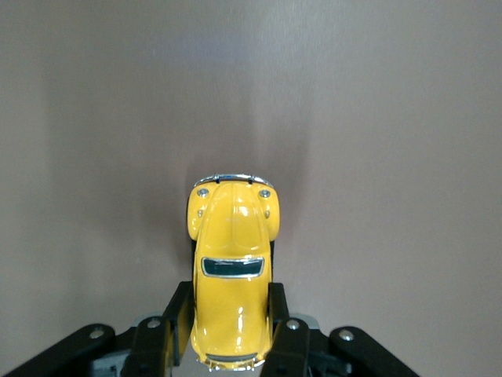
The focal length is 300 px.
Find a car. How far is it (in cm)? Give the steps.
Location: (232, 208)
Edge pixels: (193, 272), (271, 272)
Apparent size = 271 - 193 = 78 px
True size ≈ 3.8 cm
Distance = focal length * true size / apparent size = 300 * 3.8 / 78 = 14.6 cm
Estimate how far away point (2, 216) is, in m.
0.164
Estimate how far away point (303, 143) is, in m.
0.170
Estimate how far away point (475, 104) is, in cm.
17.3
